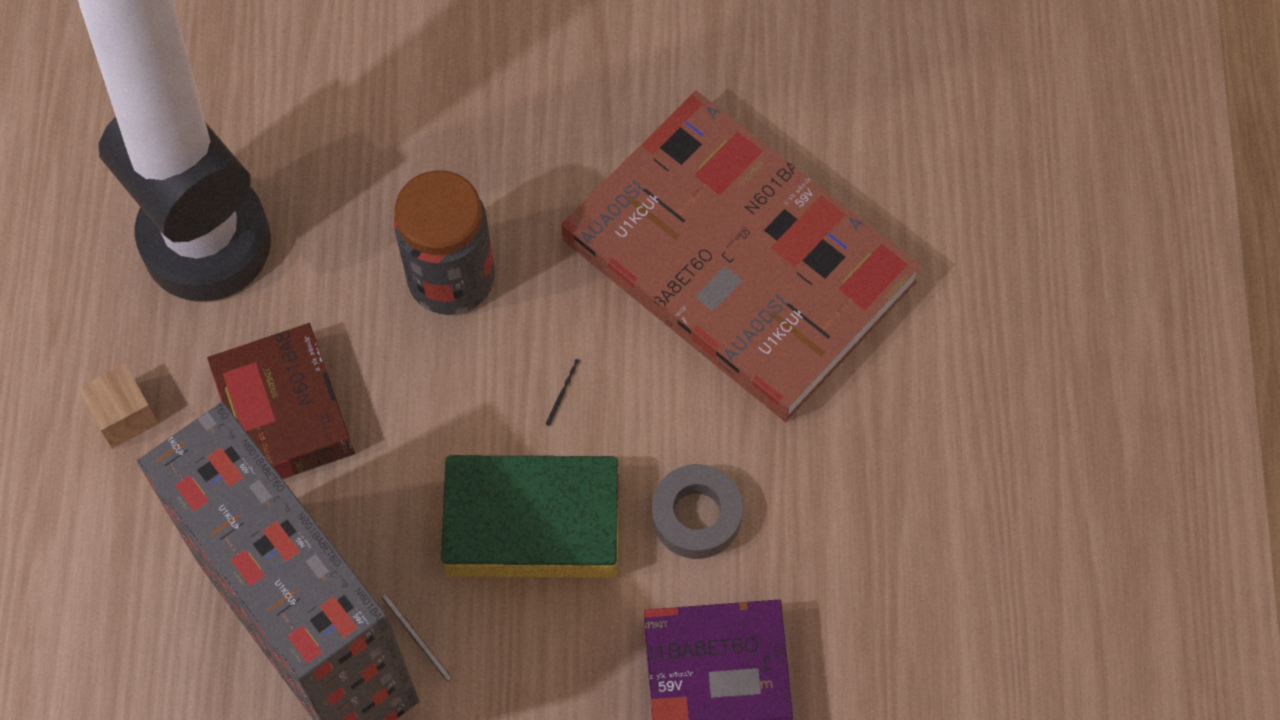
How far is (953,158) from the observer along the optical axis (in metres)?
1.674

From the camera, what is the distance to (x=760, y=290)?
1.605m

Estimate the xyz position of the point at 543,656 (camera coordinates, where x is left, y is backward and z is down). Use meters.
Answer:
(0.063, -1.535, 0.194)

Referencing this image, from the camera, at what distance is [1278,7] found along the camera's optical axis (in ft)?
8.216

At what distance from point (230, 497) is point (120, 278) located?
0.331m

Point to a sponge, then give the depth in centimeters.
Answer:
(530, 516), 153.8 centimeters

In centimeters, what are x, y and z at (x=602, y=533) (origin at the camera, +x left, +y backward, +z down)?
(2.5, -153.3, 11.4)

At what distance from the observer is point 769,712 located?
149.0cm

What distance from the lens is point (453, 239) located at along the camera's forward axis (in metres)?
1.529

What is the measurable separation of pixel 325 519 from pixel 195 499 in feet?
0.696

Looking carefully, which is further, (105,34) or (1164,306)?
(1164,306)

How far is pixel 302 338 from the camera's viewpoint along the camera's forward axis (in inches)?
62.65

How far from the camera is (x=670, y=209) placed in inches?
64.16

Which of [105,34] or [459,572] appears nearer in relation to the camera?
[105,34]

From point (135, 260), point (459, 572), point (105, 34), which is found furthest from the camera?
point (135, 260)

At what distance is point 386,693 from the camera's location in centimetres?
146.0

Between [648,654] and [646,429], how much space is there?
0.552 feet

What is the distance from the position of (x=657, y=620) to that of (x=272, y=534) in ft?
0.922
